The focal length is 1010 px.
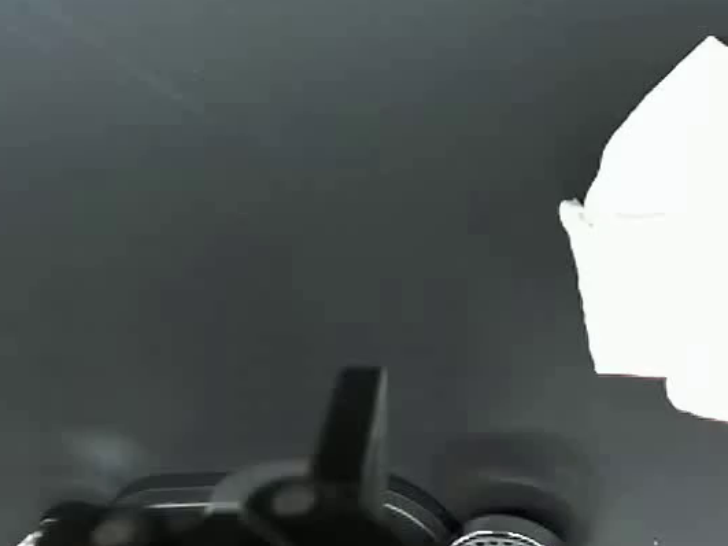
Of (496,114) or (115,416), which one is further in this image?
(115,416)

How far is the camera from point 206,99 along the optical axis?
0.566 metres

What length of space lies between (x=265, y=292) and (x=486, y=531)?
20.2cm

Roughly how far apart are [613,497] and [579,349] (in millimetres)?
110

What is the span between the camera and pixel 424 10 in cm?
50.2

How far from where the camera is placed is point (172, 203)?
60.8cm

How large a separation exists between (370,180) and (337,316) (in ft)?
0.314

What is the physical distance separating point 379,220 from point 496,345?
101 millimetres

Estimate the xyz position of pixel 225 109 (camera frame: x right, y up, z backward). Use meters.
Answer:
(-0.075, 0.090, -0.565)

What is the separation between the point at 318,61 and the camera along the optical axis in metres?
0.534

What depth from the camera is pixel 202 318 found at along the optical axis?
643 millimetres

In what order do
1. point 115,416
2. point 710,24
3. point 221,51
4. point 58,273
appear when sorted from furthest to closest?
point 115,416 → point 58,273 → point 221,51 → point 710,24

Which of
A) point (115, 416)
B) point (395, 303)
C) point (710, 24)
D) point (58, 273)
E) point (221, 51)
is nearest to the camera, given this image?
point (710, 24)

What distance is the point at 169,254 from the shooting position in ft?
2.056

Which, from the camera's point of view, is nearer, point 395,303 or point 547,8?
point 547,8

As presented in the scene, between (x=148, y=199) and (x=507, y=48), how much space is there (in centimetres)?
23.7

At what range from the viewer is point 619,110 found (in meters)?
0.495

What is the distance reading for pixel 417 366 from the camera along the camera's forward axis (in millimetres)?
611

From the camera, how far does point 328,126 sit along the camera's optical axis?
1.807 ft

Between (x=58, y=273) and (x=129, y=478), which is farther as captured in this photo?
(x=129, y=478)

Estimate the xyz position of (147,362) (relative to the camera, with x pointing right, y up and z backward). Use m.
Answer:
(-0.140, -0.059, -0.675)

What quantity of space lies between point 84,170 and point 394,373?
0.219 metres

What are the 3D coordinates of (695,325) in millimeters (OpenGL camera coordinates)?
(181, -29, -533)
